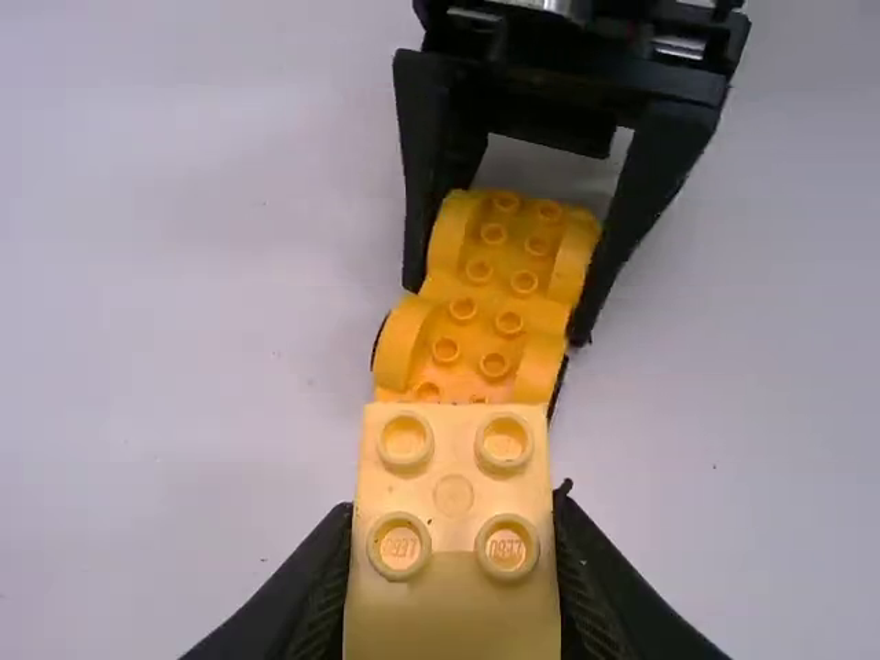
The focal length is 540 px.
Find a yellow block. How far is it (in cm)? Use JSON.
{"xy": [454, 557], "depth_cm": 8.2}
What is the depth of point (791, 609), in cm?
15.4
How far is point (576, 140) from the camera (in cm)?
20.3
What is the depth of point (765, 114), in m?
0.245
